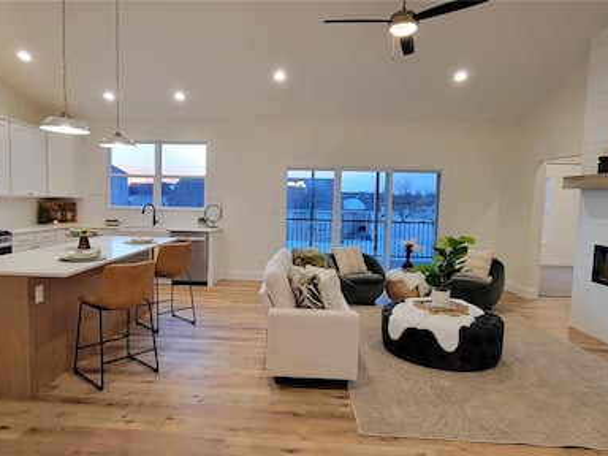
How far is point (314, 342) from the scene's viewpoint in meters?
3.07

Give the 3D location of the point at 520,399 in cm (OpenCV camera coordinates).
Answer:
(149, 119, 310)

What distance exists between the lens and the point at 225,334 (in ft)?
13.8

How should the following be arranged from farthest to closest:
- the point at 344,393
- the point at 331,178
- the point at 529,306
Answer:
the point at 331,178
the point at 529,306
the point at 344,393

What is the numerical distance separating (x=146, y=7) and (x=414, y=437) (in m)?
4.66

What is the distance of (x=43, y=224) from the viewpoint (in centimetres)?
637

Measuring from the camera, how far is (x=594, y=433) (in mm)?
2713

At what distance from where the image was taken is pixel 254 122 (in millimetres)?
6801

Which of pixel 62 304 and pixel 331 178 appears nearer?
pixel 62 304

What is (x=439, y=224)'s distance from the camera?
276 inches

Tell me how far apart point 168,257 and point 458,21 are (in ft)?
12.8

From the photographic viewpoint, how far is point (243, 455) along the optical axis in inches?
89.9

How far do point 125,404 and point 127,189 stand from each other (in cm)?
491

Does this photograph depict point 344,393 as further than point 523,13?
No

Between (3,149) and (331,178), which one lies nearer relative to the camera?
(3,149)

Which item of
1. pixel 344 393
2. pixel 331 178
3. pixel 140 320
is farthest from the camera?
pixel 331 178

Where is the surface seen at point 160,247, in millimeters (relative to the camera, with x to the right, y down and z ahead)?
(-1432, 196, 4107)

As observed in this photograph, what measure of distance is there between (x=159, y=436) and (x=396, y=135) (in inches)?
224

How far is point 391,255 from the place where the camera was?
7.19 metres

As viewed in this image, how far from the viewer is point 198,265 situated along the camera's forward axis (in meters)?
6.34

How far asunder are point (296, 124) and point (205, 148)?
1.55 m

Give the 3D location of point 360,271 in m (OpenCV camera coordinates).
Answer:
(0.73, 0.58, 5.77)

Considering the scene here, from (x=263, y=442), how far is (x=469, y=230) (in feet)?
18.2
